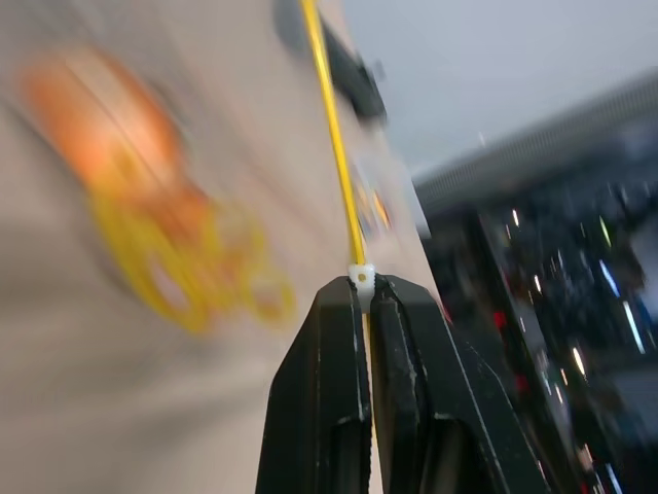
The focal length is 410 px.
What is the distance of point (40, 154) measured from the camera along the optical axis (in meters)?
0.160

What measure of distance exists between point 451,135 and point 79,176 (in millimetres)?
777

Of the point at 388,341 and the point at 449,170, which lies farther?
the point at 449,170

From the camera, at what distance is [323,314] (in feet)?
0.247

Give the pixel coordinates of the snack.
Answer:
[104, 114]

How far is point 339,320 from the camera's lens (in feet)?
0.241

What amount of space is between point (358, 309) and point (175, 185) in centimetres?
16.5

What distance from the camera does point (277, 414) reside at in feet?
0.202

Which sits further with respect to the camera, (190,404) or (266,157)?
(266,157)

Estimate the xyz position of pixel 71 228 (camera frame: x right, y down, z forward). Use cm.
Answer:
(-10.0, -0.7, 15.8)

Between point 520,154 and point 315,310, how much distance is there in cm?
87.5

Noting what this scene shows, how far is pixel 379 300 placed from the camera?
8.3 cm

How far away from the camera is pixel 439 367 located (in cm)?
6.3

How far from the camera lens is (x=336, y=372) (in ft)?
0.207

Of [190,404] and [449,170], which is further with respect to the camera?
[449,170]

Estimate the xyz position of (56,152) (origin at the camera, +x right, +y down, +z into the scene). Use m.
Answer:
(-0.110, -0.039, 0.165)

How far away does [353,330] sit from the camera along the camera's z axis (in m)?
0.071

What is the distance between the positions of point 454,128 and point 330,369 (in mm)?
846
